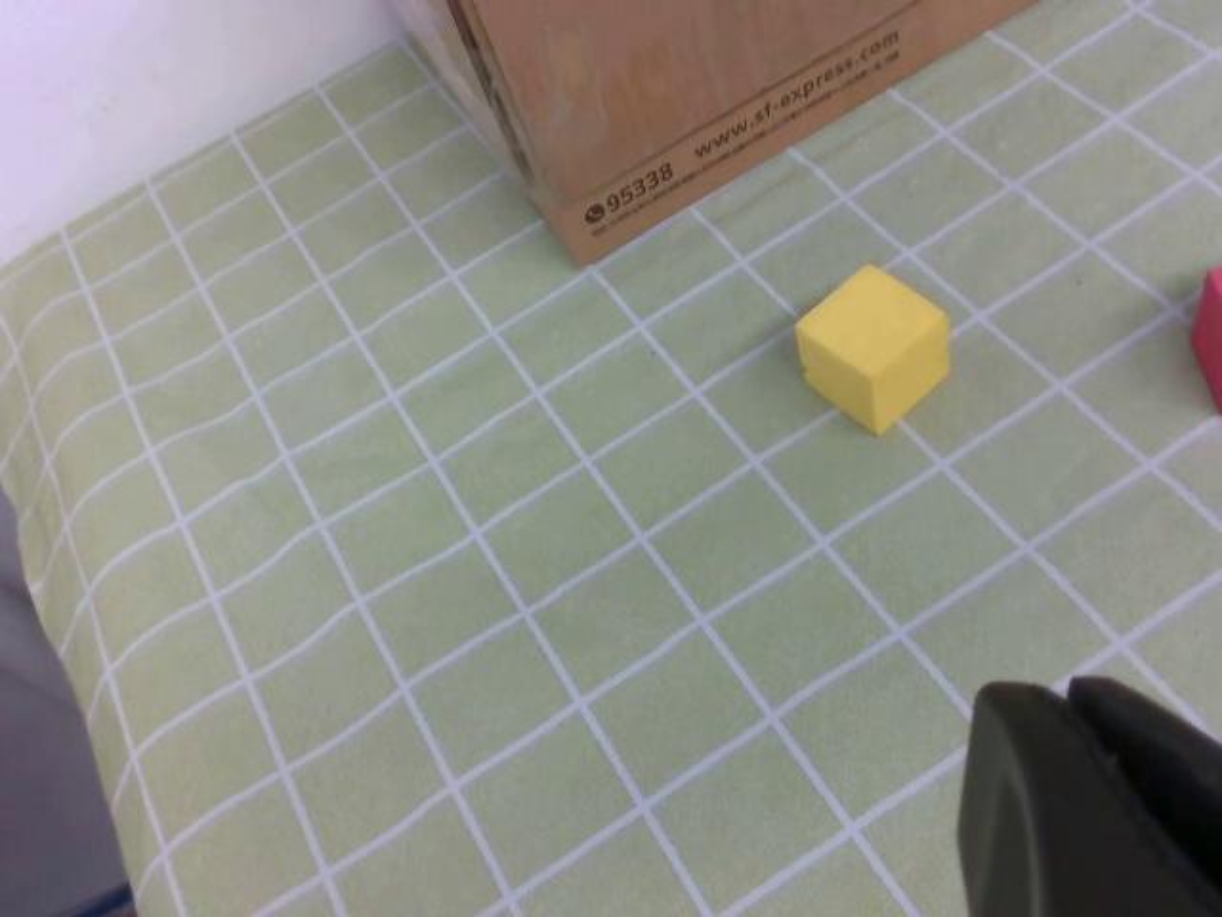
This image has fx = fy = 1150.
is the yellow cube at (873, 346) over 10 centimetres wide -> No
